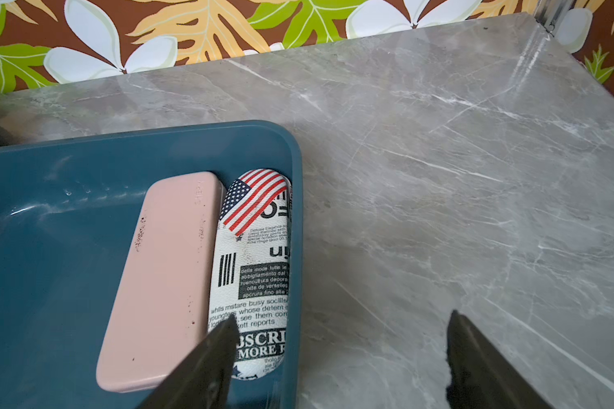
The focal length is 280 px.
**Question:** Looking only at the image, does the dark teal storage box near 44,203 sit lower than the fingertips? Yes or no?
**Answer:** No

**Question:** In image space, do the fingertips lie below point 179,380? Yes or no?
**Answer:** No

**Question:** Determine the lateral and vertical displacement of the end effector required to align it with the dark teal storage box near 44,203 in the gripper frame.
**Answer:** Left by 12.4 inches / down by 2.6 inches

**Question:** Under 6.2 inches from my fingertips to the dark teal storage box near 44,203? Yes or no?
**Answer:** No

